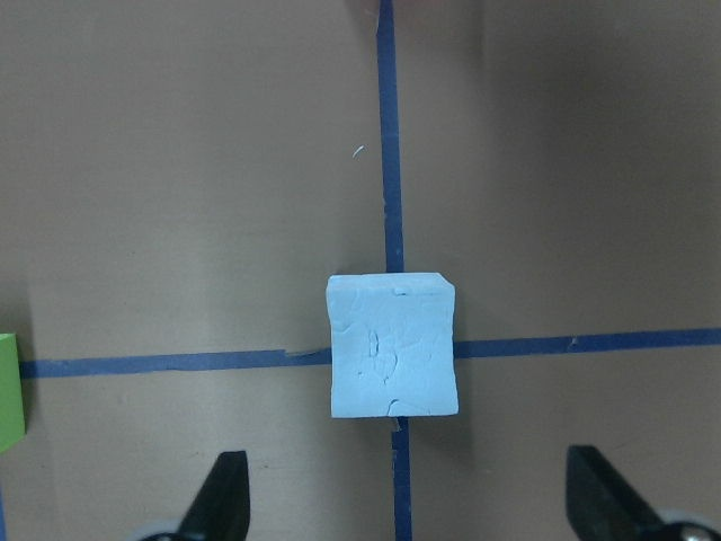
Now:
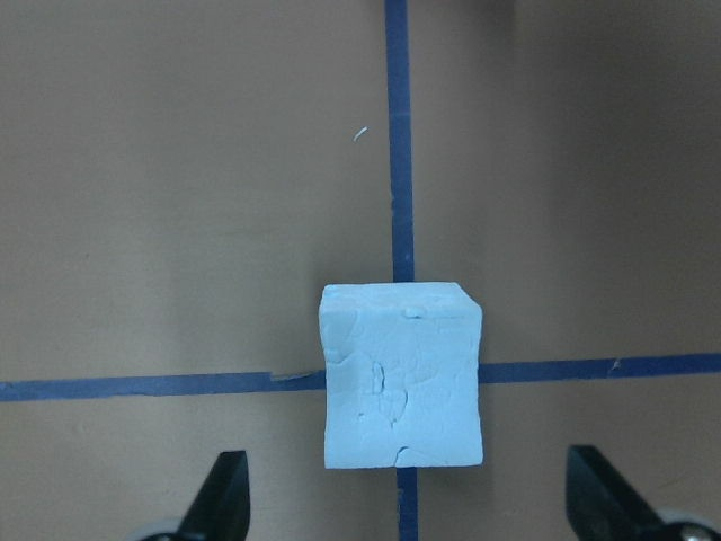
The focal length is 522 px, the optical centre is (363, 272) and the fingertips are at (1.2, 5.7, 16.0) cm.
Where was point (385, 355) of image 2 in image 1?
[378, 324]
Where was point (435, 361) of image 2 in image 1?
[418, 329]
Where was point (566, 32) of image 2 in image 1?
[524, 66]
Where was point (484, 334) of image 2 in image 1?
[461, 312]
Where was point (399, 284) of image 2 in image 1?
[391, 274]
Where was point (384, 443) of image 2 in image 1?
[379, 396]
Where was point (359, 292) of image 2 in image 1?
[359, 279]
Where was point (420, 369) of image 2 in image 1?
[407, 336]
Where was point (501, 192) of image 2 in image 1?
[475, 197]
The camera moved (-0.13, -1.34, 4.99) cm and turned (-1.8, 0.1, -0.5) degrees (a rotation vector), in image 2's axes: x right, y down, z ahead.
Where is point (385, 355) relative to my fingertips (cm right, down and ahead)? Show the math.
Same point in image 1: (378, 324)
Lens distortion: small
Corrected for the turn = (378, 324) rotated by (1.8, -0.1, 0.5) degrees = (377, 308)
Parallax in y = 308 - 355 = -47 px
Pixels from centre = 308 - 272 = 36 px
Depth = (focal length * move down - pixels from centre * move ahead) / parallax = (522 * (-1.34) - 36 * 4.99) / (-47) = (-699.48 - 179.64) / (-47) = -879.12 / (-47) = 18.7 cm
Right of the camera = (x - centre x) * depth / focal length = (385 - 363) * 18.7 / 522 = 0.8 cm
Down from the camera = (y - centre y) * depth / focal length = (355 - 272) * 18.7 / 522 = 3.0 cm
From the fingertips = (right, down, depth) - fingertips = (0.8, 3.0, 18.7) - (1.2, 5.7, 16.0) = (-0.4, -2.7, 2.7) cm
Between the fingers? no
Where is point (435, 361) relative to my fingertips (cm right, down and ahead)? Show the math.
Same point in image 1: (418, 329)
Lens distortion: small
Corrected for the turn = (418, 329) rotated by (1.8, -0.1, 0.5) degrees = (416, 313)
Parallax in y = 313 - 361 = -48 px
Pixels from centre = 313 - 272 = 41 px
Depth = (focal length * move down - pixels from centre * move ahead) / parallax = (522 * (-1.34) - 41 * 4.99) / (-48) = (-699.48 - 204.59) / (-48) = -904.07 / (-48) = 18.8 cm
Right of the camera = (x - centre x) * depth / focal length = (435 - 363) * 18.8 / 522 = 2.6 cm
Down from the camera = (y - centre y) * depth / focal length = (361 - 272) * 18.8 / 522 = 3.2 cm
From the fingertips = (right, down, depth) - fingertips = (2.6, 3.2, 18.8) - (1.2, 5.7, 16.0) = (1.4, -2.5, 2.8) cm
Between the fingers? no
